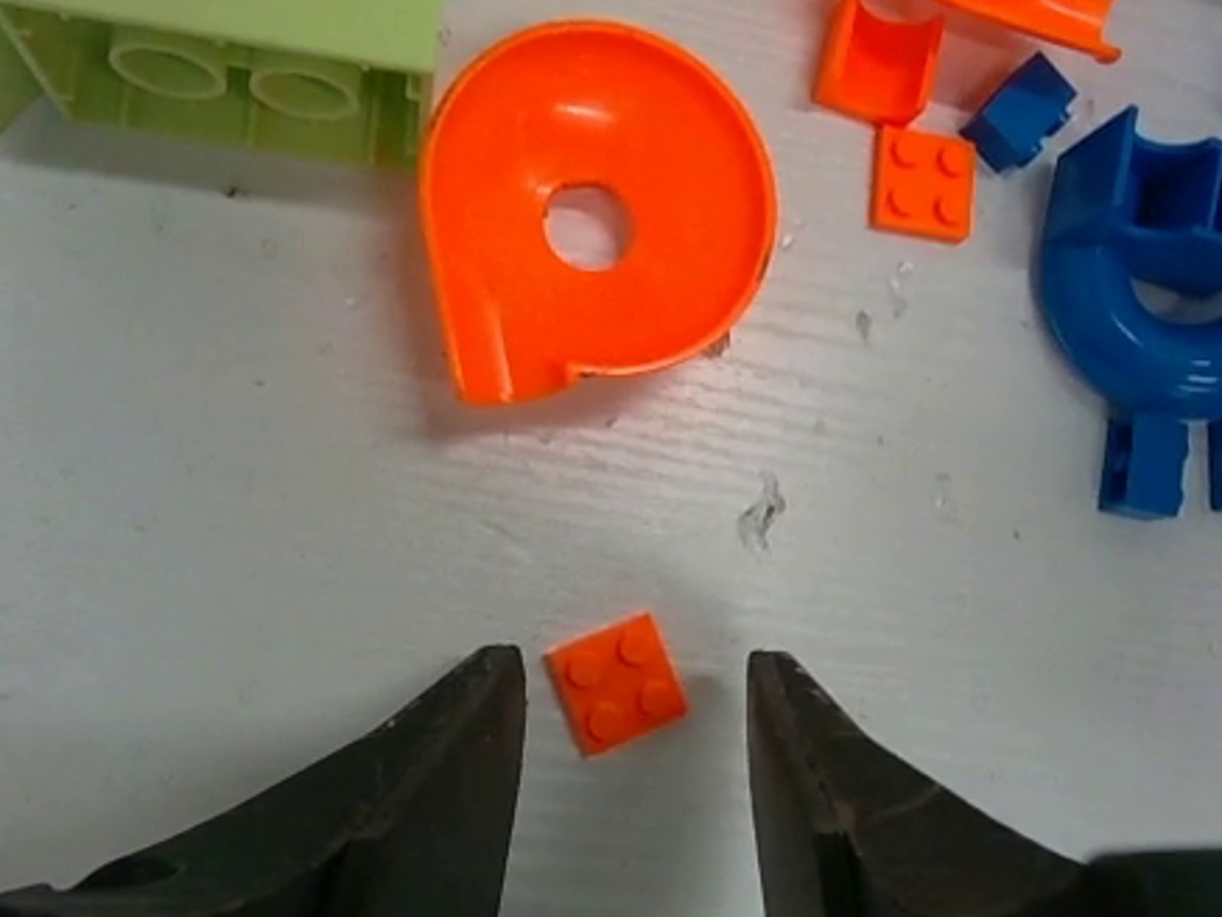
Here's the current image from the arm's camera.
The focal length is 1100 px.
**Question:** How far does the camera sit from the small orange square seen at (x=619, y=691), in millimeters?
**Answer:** approx. 156 millimeters

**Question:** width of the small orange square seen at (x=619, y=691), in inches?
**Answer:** approx. 0.6 inches

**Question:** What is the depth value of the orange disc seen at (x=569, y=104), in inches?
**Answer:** approx. 5.8 inches

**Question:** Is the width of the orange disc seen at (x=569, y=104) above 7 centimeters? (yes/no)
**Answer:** no

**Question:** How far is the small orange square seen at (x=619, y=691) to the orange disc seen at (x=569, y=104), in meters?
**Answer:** approx. 0.081 meters

